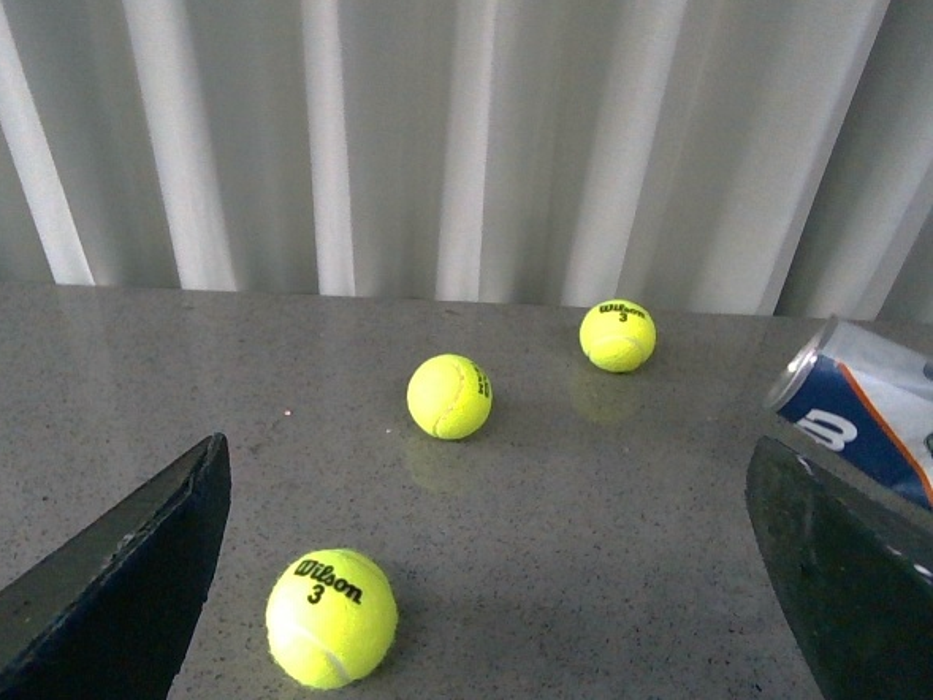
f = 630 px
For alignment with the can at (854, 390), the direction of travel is right.
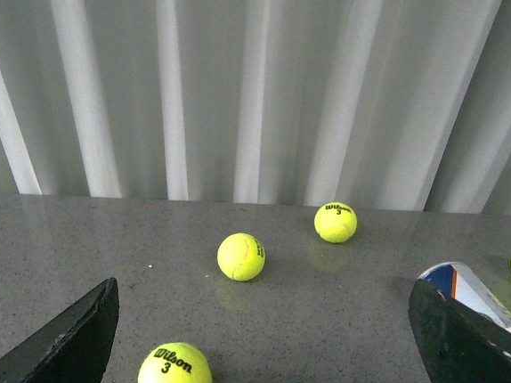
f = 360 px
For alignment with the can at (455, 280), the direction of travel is right.
